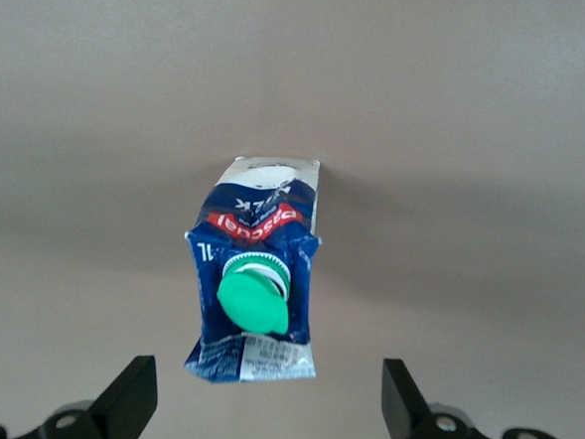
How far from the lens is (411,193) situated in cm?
34.3

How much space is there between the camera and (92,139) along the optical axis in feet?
1.133

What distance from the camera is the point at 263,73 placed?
31.9 cm

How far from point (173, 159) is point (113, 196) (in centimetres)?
7.0

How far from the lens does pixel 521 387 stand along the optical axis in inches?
16.00

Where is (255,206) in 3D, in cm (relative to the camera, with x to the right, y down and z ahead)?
(-2.1, -0.8, 22.2)

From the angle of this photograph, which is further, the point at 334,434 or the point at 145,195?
the point at 334,434

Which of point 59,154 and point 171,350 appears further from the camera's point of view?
point 171,350

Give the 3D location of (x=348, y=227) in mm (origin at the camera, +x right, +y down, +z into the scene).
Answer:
(52, 8, 358)

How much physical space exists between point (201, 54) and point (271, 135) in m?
0.086

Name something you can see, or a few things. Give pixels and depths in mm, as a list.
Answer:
- carton [261,286]: 156 mm

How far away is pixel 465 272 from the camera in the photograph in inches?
14.38

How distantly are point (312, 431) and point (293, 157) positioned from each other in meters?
0.323

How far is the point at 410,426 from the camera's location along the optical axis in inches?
4.38

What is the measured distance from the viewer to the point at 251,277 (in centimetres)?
15.7

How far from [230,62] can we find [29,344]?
0.378 meters

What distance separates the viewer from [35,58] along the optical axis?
326 millimetres

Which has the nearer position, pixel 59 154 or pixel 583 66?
pixel 583 66
